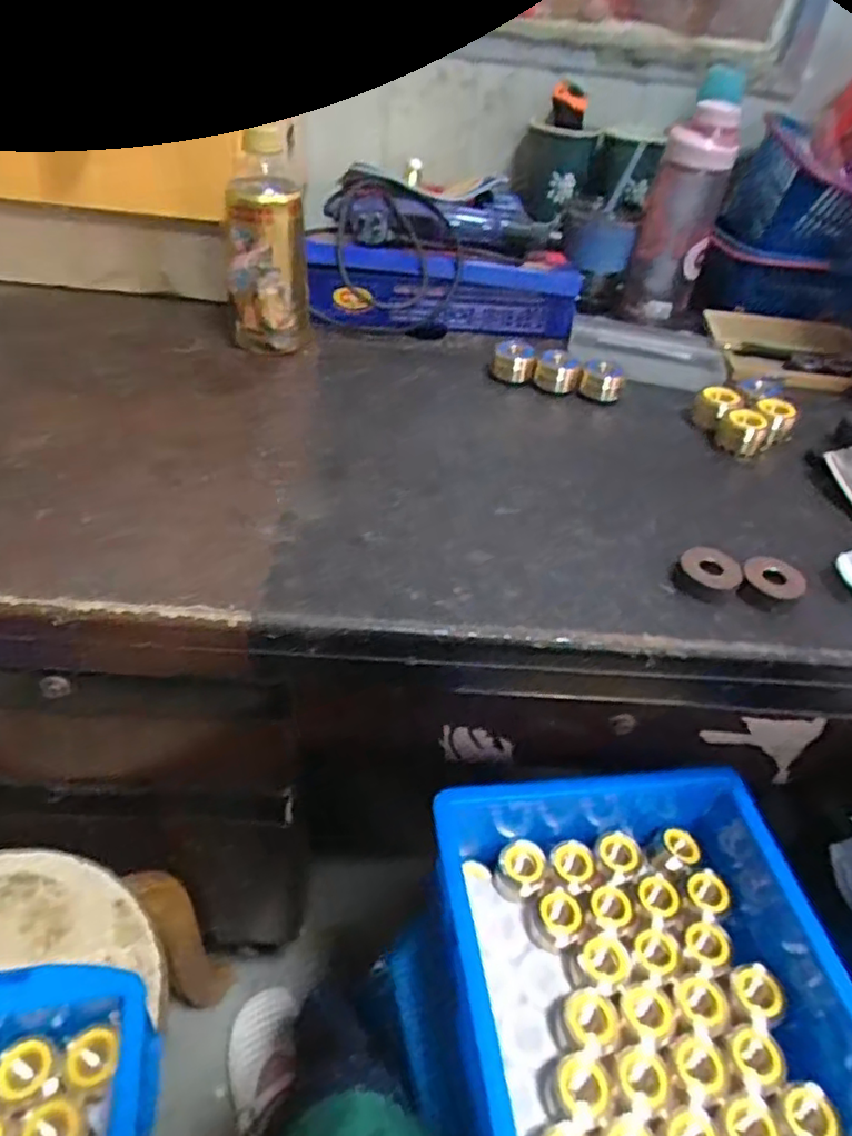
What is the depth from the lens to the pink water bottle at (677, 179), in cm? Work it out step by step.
Opposite edges: (727, 65), (645, 322)
Actual span across the line of sight ≈ 29.0 cm
Span in the image = √((727 − 645)² + (322 − 65)²) = 270 px
Focal length ≈ 710 px
Depth = focal length × actual span / span in the image = 710 × 29.0 / 270 = 76.3 cm
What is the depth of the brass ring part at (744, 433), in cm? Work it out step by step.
Opposite edges: (714, 433), (768, 433)
Actual span across the line of sight ≈ 4.6 cm
Span in the image = 768 − 714 = 54 px
Depth = focal length × actual span / span in the image = 710 × 4.6 / 54 = 60.5 cm
